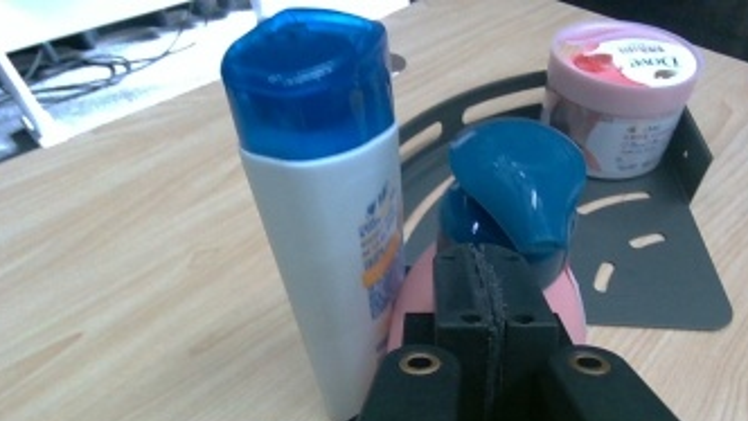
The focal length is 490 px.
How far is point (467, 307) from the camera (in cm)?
8.6
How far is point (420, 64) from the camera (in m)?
0.460
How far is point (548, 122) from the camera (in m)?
0.344
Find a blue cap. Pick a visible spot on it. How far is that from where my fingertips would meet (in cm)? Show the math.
Where the fingertips would meet: pixel (472, 302), depth ≈ 11.4 cm
Blue cap: pixel (305, 73), depth ≈ 10.7 cm
Forward = object depth - fingertip depth = 10.7 - 11.4 = -0.7 cm
Right of the fingertips ≈ -3.7 cm
Down from the fingertips ≈ -5.1 cm
Distance = sqrt(forward^2 + right^2 + down^2) = sqrt((-0.7)^2 + (-3.7)^2 + (-5.1)^2) = 6.3 cm
